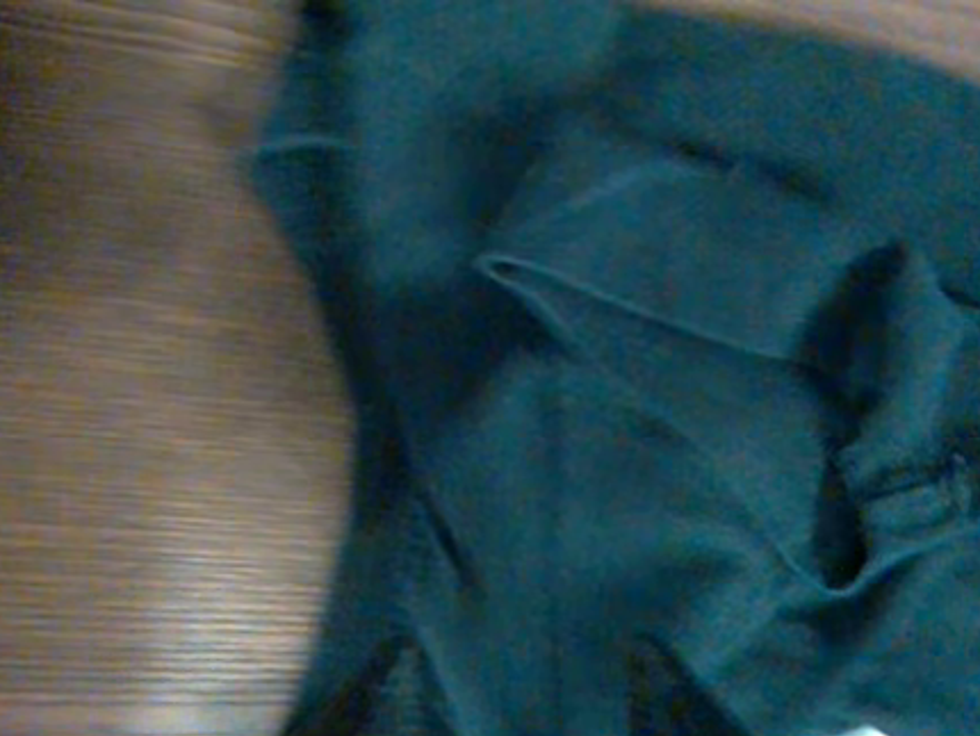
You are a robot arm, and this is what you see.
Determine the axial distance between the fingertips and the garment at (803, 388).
Approximately 9.9 cm
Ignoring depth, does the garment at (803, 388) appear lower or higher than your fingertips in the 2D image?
Higher
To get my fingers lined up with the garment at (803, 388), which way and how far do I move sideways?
Right by 7.0 cm
